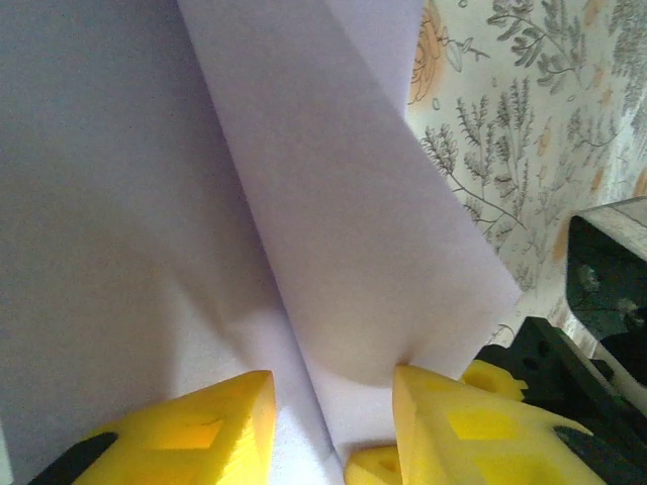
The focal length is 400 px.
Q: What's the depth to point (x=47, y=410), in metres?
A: 0.071
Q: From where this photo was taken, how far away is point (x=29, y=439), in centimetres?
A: 7.0
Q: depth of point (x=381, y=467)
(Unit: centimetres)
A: 12.2
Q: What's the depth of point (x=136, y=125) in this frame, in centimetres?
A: 6.7
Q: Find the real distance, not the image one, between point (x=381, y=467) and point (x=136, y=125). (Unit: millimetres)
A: 117
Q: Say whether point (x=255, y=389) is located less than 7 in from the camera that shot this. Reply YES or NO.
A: YES
